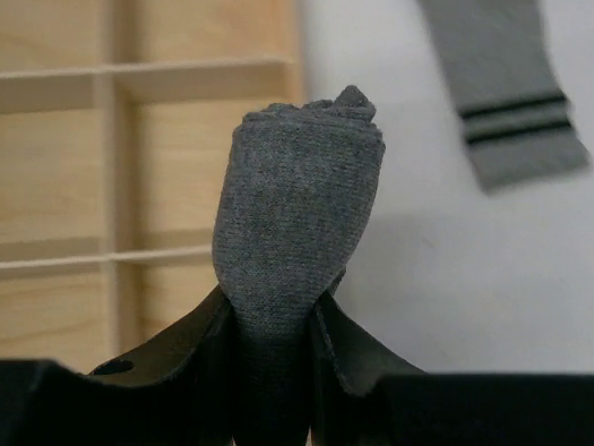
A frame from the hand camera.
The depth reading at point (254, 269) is 11.2 cm.
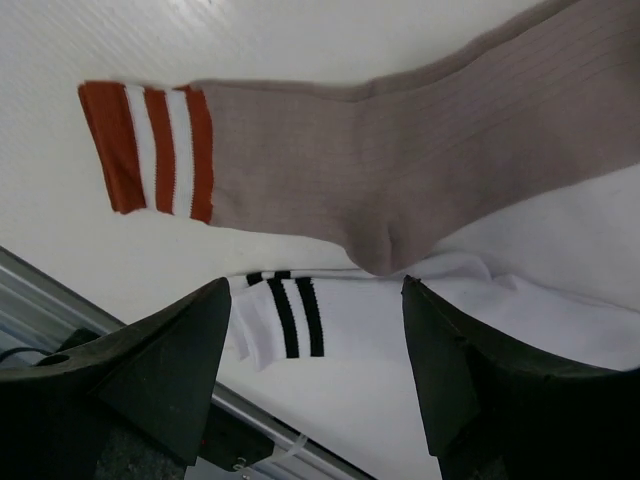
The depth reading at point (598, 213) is 20.1 cm.
